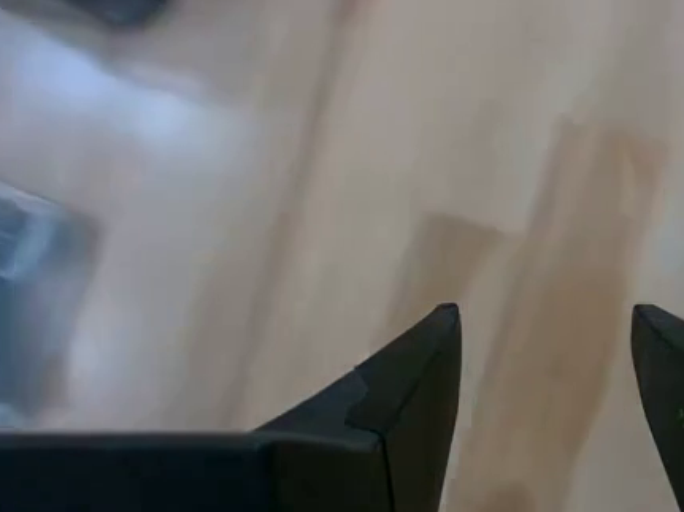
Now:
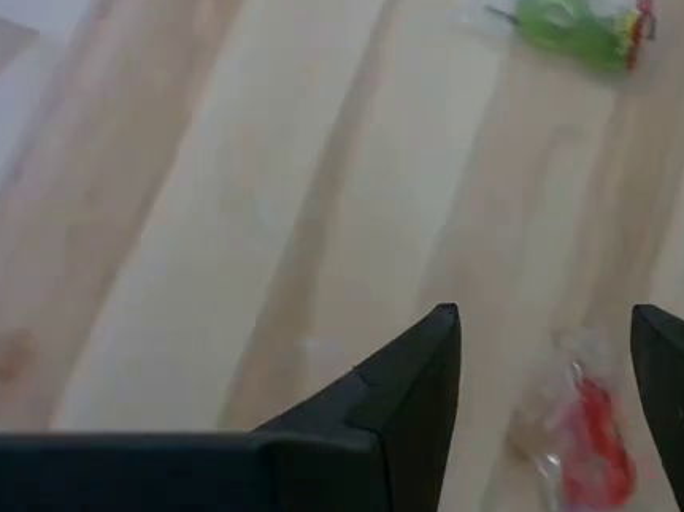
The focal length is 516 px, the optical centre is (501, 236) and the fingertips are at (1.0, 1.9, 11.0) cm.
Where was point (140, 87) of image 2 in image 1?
[583, 263]
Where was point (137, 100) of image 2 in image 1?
[582, 279]
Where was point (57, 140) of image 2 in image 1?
[525, 321]
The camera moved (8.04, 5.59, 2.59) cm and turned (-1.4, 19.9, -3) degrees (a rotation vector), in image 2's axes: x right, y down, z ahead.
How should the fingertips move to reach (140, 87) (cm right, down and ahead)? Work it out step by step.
Match in image 1: (583, 263)
Lens distortion: small
Without the rotation = (583, 263) rotated by (1.4, -19.9, 3) degrees = (401, 250)
Shift in x = 401 - 140 = 261 px
Pixels from centre = 401 - 501 = -100 px
Depth = (focal length · move right - pixels from centre · move ahead) / shift = (516 · 8.04 - (-100) · 2.59) / 261 = (4148.64 - (-259)) / 261 = 4407.64 / 261 = 16.9 cm
Right of the camera ≈ -12.0 cm
Down from the camera ≈ -4.9 cm
From the fingertips = (right, down, depth) - fingertips = (-12.0, -4.9, 16.9) - (1.0, 1.9, 11.0) = (-13.0, -6.8, 5.9) cm
If I closed now, would that point be between the fingertips? no
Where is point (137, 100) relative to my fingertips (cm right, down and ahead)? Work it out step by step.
Match in image 1: (582, 279)
Lens distortion: small
Without the rotation = (582, 279) rotated by (1.4, -19.9, 3) degrees = (399, 266)
Shift in x = 399 - 137 = 262 px
Pixels from centre = 399 - 501 = -102 px
Depth = (focal length · move right - pixels from centre · move ahead) / shift = (516 · 8.04 - (-102) · 2.59) / 262 = (4148.64 - (-264.18)) / 262 = 4412.82 / 262 = 16.8 cm
Right of the camera ≈ -12.0 cm
Down from the camera ≈ -4.5 cm
From the fingertips = (right, down, depth) - fingertips = (-12.0, -4.5, 16.8) - (1.0, 1.9, 11.0) = (-13.0, -6.4, 5.8) cm
If I closed now, would that point be between the fingertips? no
